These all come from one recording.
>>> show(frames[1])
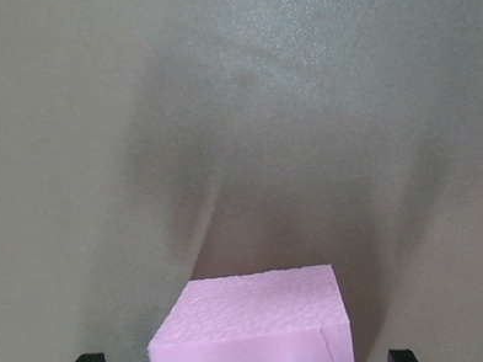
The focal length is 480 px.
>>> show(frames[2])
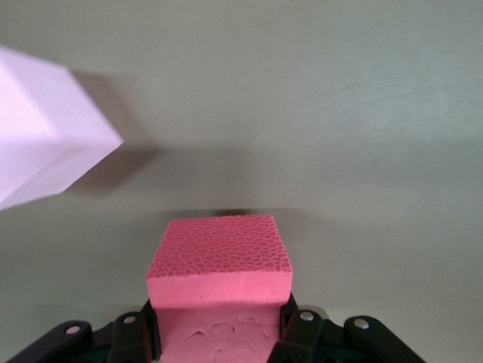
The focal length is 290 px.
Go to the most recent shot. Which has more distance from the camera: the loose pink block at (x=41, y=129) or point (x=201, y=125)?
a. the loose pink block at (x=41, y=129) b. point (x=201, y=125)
b. point (x=201, y=125)

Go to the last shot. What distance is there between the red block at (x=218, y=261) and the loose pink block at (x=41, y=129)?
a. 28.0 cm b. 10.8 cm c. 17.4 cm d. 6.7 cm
b. 10.8 cm

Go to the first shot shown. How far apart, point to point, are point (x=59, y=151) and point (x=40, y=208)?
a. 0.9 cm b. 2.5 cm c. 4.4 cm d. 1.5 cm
b. 2.5 cm

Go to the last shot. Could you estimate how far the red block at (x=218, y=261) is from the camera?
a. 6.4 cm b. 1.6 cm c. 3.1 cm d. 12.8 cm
d. 12.8 cm

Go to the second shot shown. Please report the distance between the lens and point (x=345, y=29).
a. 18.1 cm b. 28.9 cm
a. 18.1 cm

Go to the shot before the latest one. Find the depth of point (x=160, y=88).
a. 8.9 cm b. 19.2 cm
b. 19.2 cm

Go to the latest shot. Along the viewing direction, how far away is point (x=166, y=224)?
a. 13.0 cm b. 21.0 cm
b. 21.0 cm

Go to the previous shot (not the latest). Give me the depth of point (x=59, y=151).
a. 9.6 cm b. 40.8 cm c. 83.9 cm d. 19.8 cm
d. 19.8 cm

